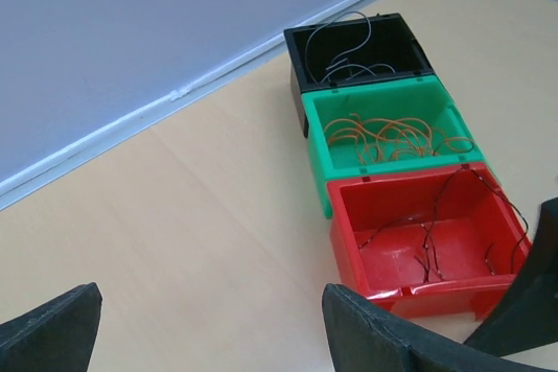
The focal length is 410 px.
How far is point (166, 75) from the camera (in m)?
0.56
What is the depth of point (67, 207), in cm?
48.3
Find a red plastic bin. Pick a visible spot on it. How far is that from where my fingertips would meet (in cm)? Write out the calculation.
Where the fingertips would meet: pixel (210, 292), depth ≈ 14.9 cm
Red plastic bin: pixel (385, 214), depth ≈ 40.0 cm
Forward = object depth - fingertip depth = 40.0 - 14.9 = 25.1 cm
Right of the fingertips ≈ 16.1 cm
Down from the fingertips ≈ -4.8 cm
Total distance = √(forward² + right² + down²) = √(25.1² + 16.1² + (-4.8)²) = 30.2 cm
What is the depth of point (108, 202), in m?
0.48
